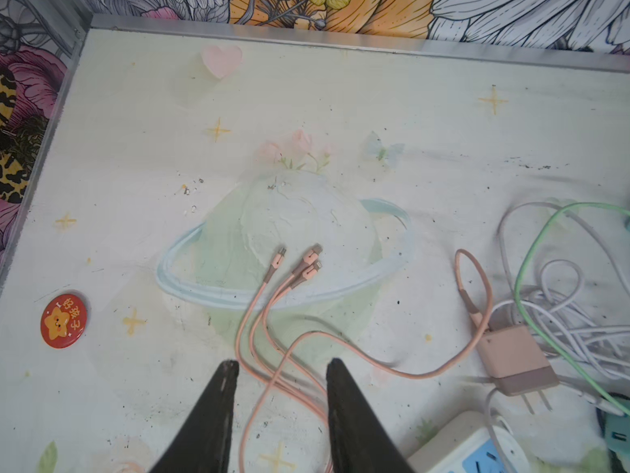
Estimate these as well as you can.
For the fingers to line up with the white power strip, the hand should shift 14.7cm right.
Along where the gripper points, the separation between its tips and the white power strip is 5.8cm.
